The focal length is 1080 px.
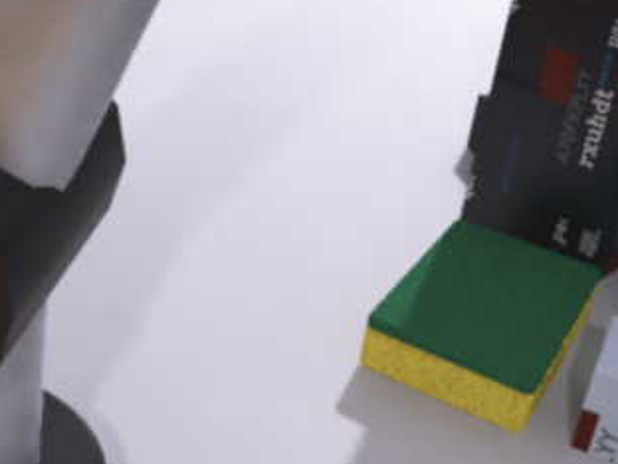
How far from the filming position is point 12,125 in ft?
0.801

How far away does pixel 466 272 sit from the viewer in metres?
0.506

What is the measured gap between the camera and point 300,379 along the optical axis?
461mm

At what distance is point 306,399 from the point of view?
17.74 inches

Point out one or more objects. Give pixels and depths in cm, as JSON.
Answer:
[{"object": "box", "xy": [607, 44], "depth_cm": 50.2}, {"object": "sponge", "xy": [482, 324], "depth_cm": 47.1}]

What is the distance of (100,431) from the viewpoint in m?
0.413

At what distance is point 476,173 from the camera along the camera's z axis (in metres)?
0.571

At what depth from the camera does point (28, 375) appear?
30.7 centimetres

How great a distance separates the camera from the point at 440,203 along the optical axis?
0.620 meters
